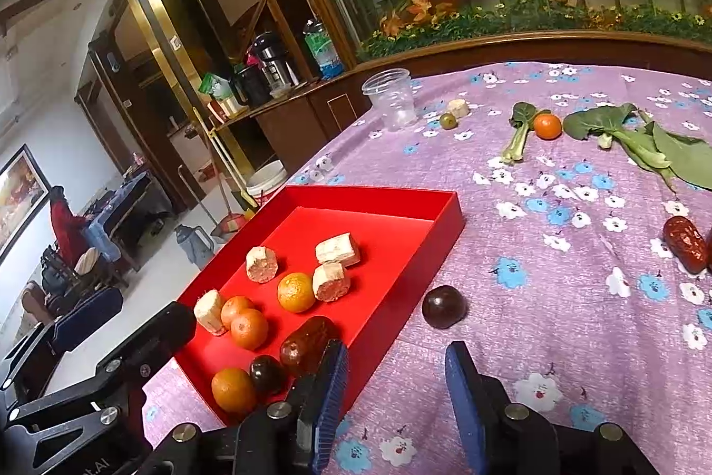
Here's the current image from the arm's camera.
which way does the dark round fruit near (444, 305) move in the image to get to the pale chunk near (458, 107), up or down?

up

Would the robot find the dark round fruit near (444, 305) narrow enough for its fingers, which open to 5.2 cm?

yes

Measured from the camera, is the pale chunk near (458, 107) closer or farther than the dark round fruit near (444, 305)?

farther

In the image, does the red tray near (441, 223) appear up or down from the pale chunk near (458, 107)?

down

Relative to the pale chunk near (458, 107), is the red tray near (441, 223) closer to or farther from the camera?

closer

